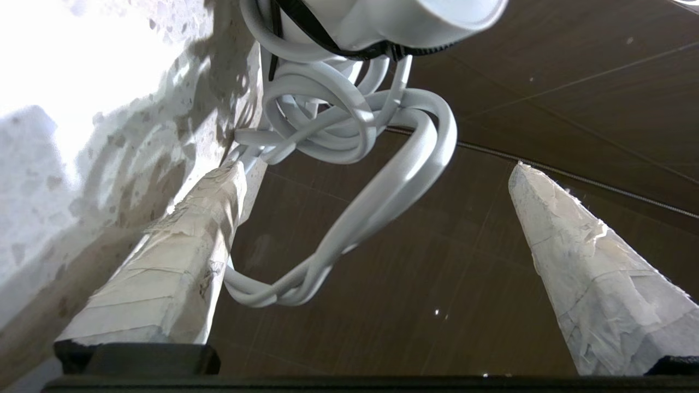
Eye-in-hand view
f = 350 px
Now find how far pixel (x=676, y=101) is from pixel (x=428, y=266). Report lengths in inches. Reply in plain English.
=> About 26.3 inches, straight-line.
distance pixel (x=669, y=165) and pixel (x=55, y=282)
Report lengths in inches. Reply in plain English.
=> About 31.4 inches.
Report the depth value at pixel (x=669, y=165). Report lengths in inches. Reply in plain English.
=> Around 23.3 inches.
